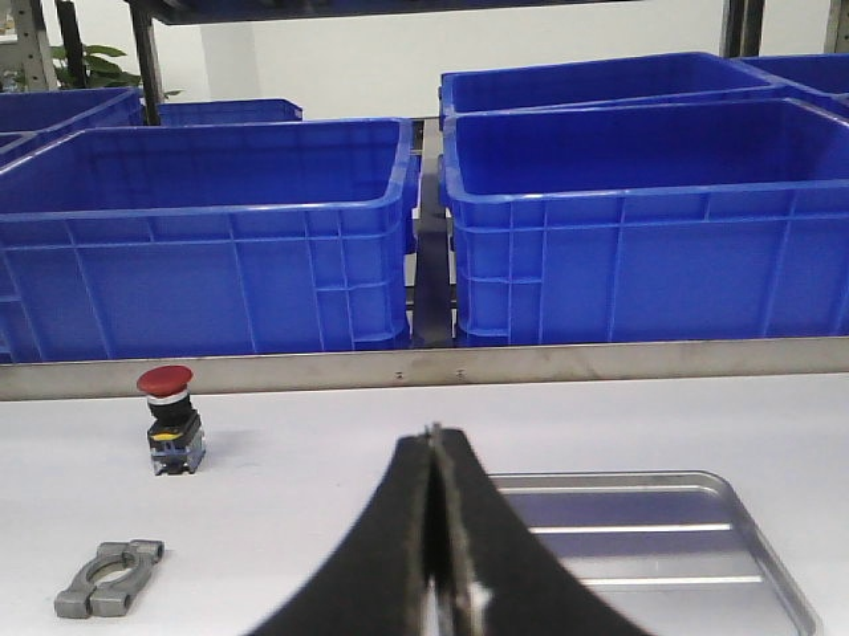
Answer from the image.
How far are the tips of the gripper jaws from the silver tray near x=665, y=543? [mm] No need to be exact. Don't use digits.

three hundred twenty-nine millimetres

